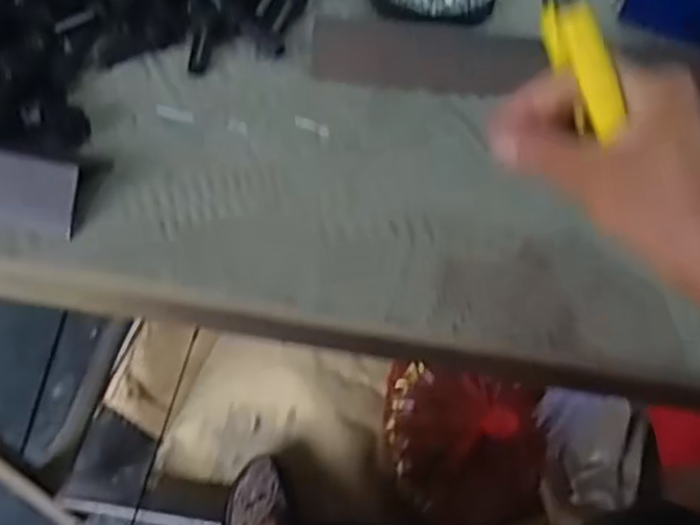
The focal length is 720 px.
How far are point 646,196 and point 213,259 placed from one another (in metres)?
0.20

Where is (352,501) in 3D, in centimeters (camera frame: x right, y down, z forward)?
(0.5, 32.4, 98.9)

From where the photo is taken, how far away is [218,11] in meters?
0.43

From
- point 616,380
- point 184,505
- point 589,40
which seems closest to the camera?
point 589,40

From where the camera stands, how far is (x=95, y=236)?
0.35 m

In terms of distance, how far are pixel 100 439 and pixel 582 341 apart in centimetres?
98.2

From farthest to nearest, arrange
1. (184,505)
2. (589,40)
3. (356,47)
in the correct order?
(184,505) > (356,47) > (589,40)

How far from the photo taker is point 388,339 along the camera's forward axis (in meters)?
0.34

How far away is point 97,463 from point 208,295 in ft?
2.93

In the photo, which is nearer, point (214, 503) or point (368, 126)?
point (368, 126)

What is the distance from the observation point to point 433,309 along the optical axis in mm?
338

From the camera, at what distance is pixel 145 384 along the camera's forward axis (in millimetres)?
1175

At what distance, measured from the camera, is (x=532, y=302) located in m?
0.34

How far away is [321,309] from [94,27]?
22.6 cm

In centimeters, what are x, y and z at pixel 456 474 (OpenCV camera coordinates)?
(14.6, 28.6, 97.2)

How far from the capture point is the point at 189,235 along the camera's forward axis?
358 mm

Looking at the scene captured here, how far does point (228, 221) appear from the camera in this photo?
36.3cm

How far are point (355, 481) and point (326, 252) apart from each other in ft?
2.32

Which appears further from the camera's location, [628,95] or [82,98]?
[82,98]

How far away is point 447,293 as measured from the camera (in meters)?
0.34

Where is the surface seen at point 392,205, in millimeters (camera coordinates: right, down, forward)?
(22, -29, 371)
